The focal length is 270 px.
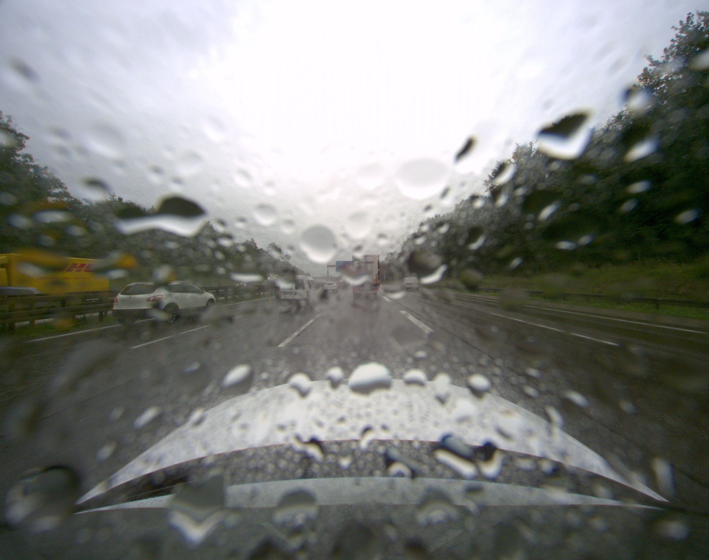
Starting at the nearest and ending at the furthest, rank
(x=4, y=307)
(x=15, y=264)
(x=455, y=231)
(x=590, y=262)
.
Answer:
1. (x=4, y=307)
2. (x=15, y=264)
3. (x=590, y=262)
4. (x=455, y=231)

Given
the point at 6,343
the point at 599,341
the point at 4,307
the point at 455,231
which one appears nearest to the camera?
the point at 599,341

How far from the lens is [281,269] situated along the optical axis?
47.5 feet

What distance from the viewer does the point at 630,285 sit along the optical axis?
1587cm

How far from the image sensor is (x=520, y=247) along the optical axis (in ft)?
132

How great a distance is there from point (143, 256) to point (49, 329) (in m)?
58.8

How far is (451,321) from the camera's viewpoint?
957 centimetres

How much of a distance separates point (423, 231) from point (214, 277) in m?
61.5

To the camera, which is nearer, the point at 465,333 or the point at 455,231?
the point at 465,333

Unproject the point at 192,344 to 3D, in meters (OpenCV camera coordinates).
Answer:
(-6.99, 2.73, 11.13)

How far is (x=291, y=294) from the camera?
47.6 ft

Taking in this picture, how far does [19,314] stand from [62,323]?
1.69 metres

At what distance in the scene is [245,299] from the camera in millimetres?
24285

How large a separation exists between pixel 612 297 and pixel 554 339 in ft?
42.2

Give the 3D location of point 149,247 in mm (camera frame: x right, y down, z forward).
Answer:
(-49777, -7233, 62916)

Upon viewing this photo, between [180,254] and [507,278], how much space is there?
250ft

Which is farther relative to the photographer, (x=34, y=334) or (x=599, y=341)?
(x=34, y=334)

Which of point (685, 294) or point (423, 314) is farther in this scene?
point (685, 294)

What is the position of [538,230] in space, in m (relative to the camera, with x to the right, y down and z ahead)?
(19.51, -5.18, 28.82)

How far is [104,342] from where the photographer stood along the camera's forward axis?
8.78 meters

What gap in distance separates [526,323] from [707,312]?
935 cm

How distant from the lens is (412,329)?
8204 mm

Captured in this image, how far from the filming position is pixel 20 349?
26.4ft
